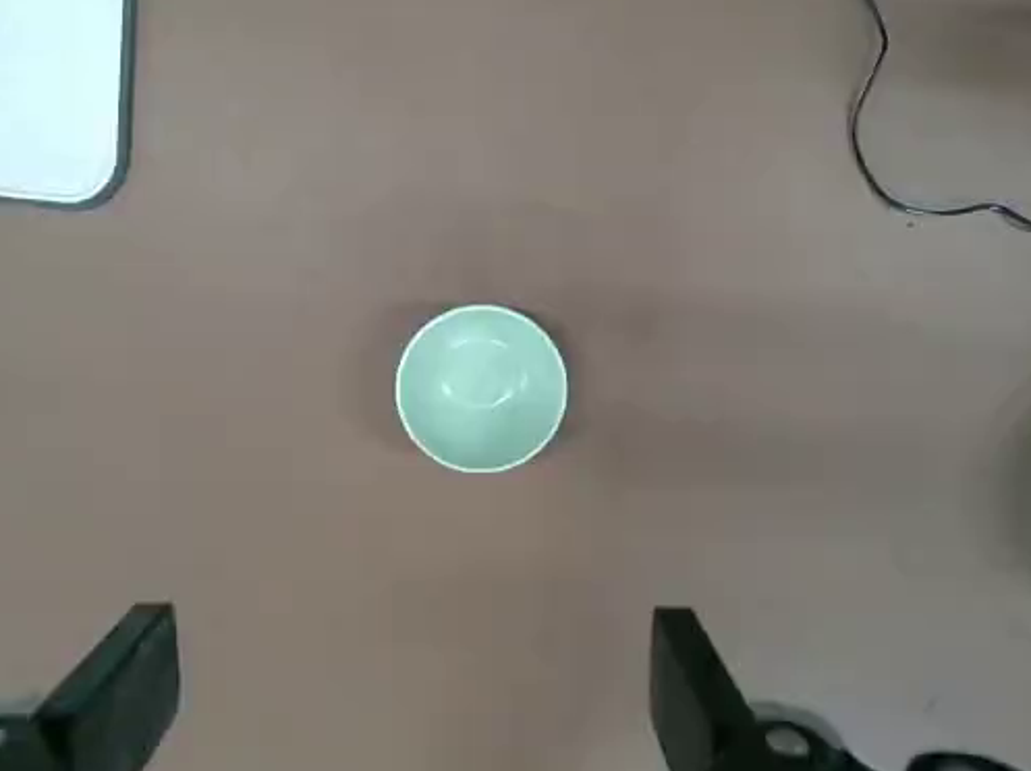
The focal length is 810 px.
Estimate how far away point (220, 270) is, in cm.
60.5
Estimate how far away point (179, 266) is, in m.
0.60
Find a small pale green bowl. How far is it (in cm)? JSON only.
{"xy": [484, 380], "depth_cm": 60.2}
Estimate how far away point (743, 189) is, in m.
0.59
